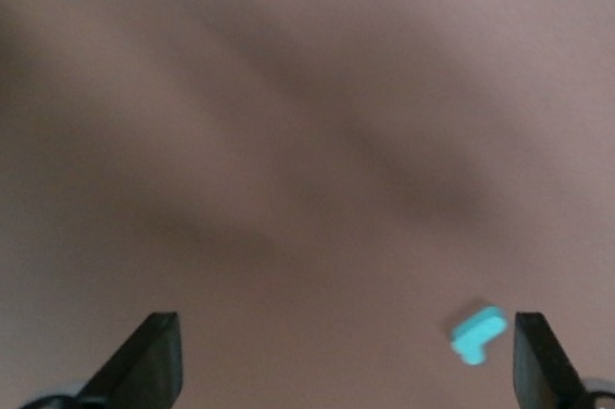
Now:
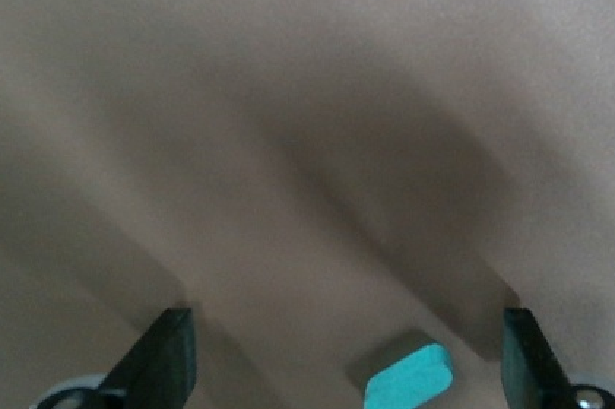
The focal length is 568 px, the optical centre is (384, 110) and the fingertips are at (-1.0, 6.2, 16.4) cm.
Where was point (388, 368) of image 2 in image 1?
[464, 321]
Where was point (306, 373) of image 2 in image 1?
[414, 327]
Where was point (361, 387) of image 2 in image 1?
[448, 333]
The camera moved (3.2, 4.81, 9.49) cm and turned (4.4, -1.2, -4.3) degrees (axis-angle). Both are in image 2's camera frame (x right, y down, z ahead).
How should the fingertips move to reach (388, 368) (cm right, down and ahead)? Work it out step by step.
In image 1: (464, 321)
Lens distortion: small
Without the rotation = (464, 321) rotated by (-4.4, 1.2, 4.3) degrees = (461, 379)
Disparity in x = 461 − 388 = 73 px
Pixels from centre = 461 − 384 = 77 px
Depth = (focal length × move right − pixels from centre × move ahead) / disparity = (568 × 3.2 − 77 × 9.49) / 73 = (1817.6 − 730.73) / 73 = 1086.87 / 73 = 14.9 cm
Right of the camera = (x − centre x) × depth / focal length = (388 − 384) × 14.9 / 568 = 0.1 cm
Down from the camera = (y − centre y) × depth / focal length = (368 − 110) × 14.9 / 568 = 6.8 cm
Offset = (right, down, depth) − fingertips = (0.1, 6.8, 14.9) − (-1.0, 6.2, 16.4) = (1.1, 0.6, -1.5) cm
Between the fingers? yes
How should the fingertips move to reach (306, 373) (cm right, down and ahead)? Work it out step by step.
In image 1: (414, 327)
Lens distortion: small
Without the rotation = (414, 327) rotated by (-4.4, 1.2, 4.3) degrees = (409, 381)
Disparity in x = 409 − 306 = 103 px
Pixels from centre = 409 − 384 = 25 px
Depth = (focal length × move right − pixels from centre × move ahead) / disparity = (568 × 3.2 − 25 × 9.49) / 103 = (1817.6 − 237.25) / 103 = 1580.35 / 103 = 15.3 cm
Right of the camera = (x − centre x) × depth / focal length = (306 − 384) × 15.3 / 568 = -2.1 cm
Down from the camera = (y − centre y) × depth / focal length = (373 − 110) × 15.3 / 568 = 7.1 cm
Offset = (right, down, depth) − fingertips = (-2.1, 7.1, 15.3) − (-1.0, 6.2, 16.4) = (-1.1, 0.9, -1.1) cm
Between the fingers? yes
